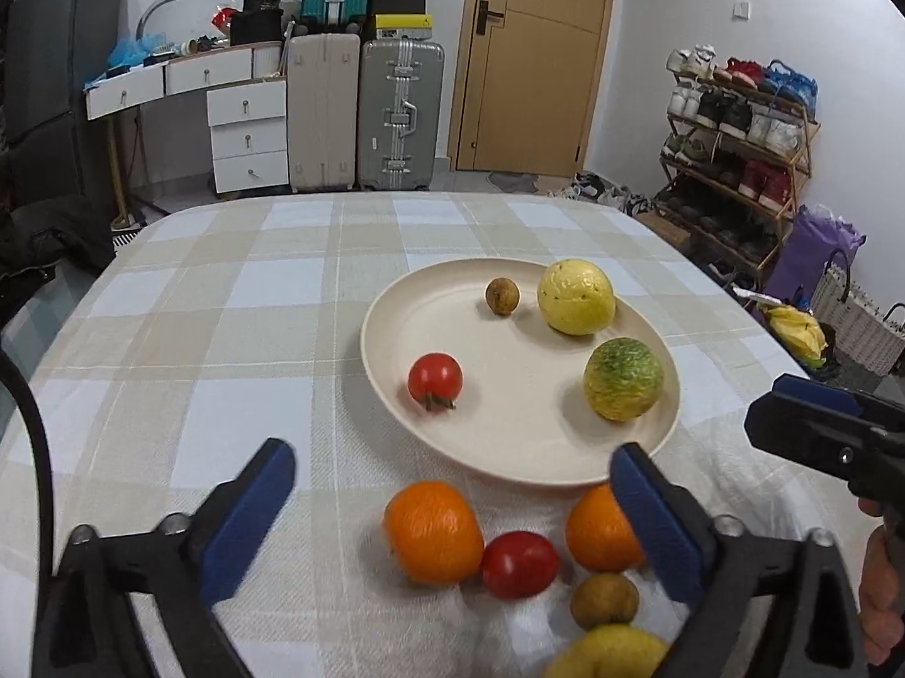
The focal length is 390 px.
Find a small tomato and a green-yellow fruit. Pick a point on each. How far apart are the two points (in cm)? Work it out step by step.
Small tomato: pixel (435, 379), depth ≈ 22.8 cm
Green-yellow fruit: pixel (623, 379), depth ≈ 22.4 cm
Offset in the image plane ≈ 11.7 cm
Depth offset = 22.8 - 22.4 = 0.4 cm
Total distance = sqrt(offset in the image plane^2 + depth offset^2) = sqrt(11.7^2 + 0.4^2) = 11.7 cm
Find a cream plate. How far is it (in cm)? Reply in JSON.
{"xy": [462, 441], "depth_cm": 22.9}
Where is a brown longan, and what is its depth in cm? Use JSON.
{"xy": [604, 599], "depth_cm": 13.1}
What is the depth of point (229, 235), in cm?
42.0
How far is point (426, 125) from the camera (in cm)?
177.6
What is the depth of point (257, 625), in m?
0.125
